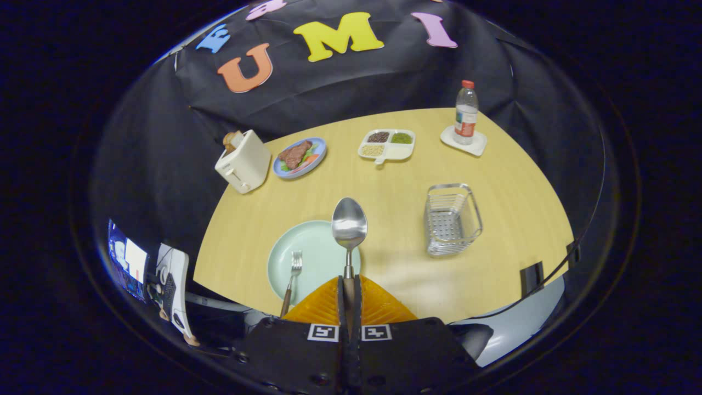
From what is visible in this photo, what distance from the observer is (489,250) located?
0.246 metres

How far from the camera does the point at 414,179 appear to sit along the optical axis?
0.402m

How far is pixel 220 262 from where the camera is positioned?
1.228 ft

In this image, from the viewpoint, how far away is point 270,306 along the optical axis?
0.901 ft

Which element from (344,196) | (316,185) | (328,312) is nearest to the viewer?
(328,312)

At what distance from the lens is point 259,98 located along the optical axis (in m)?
0.632

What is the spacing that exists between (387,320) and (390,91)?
908 millimetres

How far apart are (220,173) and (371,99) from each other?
73.3cm

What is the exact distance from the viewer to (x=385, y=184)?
16.37 inches

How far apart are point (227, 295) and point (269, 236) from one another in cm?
24.2

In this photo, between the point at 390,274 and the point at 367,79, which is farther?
the point at 367,79

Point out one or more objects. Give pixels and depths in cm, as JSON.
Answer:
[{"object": "coaster", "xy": [475, 146], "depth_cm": 40.4}, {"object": "desk", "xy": [395, 186], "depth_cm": 40.3}, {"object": "spoon", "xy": [350, 226], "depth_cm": 15.4}, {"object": "plate", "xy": [315, 257], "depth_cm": 32.5}, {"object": "holder", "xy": [453, 219], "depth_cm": 30.4}, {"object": "fork", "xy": [294, 272], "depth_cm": 30.8}]

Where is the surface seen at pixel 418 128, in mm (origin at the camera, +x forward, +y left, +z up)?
(532, -213, 290)

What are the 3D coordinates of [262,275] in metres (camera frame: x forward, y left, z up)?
(0.330, 0.213, -0.190)

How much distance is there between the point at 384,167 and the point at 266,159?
1.414 feet

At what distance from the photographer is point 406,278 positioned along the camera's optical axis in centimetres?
26.8

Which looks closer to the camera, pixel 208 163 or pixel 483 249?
pixel 483 249

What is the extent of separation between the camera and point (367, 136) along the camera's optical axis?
540 millimetres
